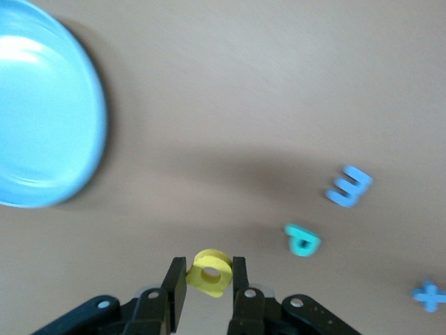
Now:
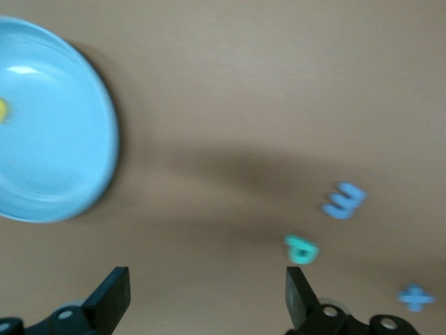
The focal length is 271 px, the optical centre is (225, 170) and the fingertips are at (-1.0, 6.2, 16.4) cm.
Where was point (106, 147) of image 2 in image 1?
[94, 136]
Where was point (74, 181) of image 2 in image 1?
[60, 167]
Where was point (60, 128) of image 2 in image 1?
[48, 113]
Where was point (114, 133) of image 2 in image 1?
[102, 122]
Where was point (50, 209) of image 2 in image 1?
[36, 194]
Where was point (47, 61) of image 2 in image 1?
[39, 39]
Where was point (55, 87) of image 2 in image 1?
[46, 69]
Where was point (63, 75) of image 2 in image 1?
[54, 56]
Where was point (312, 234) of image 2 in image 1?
[314, 223]
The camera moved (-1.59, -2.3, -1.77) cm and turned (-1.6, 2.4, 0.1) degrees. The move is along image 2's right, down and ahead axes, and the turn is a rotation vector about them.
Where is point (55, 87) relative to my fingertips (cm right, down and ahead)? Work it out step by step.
Match in image 1: (46, 69)
Lens distortion: small
With the camera's turn undone = (46, 69) rotated by (1.6, -2.4, -0.1) degrees = (27, 57)
Shift in y = 57 - 87 = -30 px
Pixels from centre = 57 - 170 = -113 px
Depth = (focal length * move down - pixels from centre * move ahead) / shift = (271 * (-2.3) - (-113) * (-1.77)) / (-30) = (-623.3 - 200.01) / (-30) = -823.31 / (-30) = 27.4 cm
Right of the camera ≈ -17.4 cm
Down from the camera ≈ -8.5 cm
Offset = (right, down, depth) - fingertips = (-17.4, -8.5, 27.4) - (-1.0, 6.2, 16.4) = (-16.4, -14.7, 11.0) cm
Between the fingers? no
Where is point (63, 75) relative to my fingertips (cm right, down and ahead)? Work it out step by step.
Match in image 1: (54, 56)
Lens distortion: small
With the camera's turn undone = (54, 56) rotated by (1.6, -2.4, -0.1) degrees = (35, 44)
Shift in y = 44 - 75 = -31 px
Pixels from centre = 44 - 170 = -126 px
Depth = (focal length * move down - pixels from centre * move ahead) / shift = (271 * (-2.3) - (-126) * (-1.77)) / (-31) = (-623.3 - 223.02) / (-31) = -846.32 / (-31) = 27.3 cm
Right of the camera ≈ -16.5 cm
Down from the camera ≈ -9.7 cm
Offset = (right, down, depth) - fingertips = (-16.5, -9.7, 27.3) - (-1.0, 6.2, 16.4) = (-15.5, -15.9, 10.9) cm
Between the fingers? no
